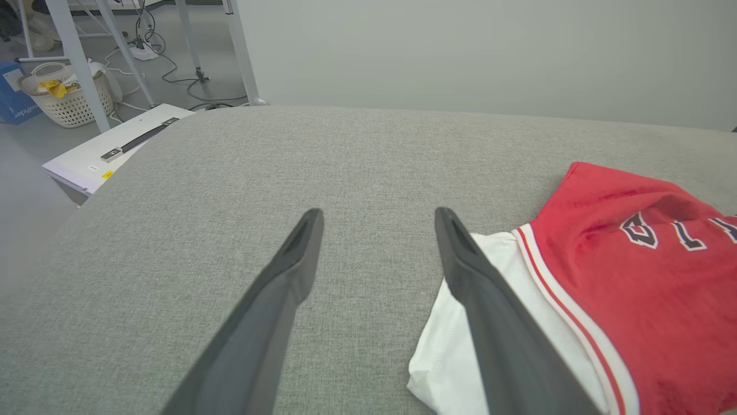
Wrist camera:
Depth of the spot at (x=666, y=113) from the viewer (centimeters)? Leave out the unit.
55.9

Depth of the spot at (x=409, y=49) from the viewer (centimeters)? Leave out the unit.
53.0

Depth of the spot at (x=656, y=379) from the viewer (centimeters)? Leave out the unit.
15.6

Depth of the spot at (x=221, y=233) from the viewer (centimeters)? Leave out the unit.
22.5

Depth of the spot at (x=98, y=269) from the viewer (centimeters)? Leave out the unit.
20.4

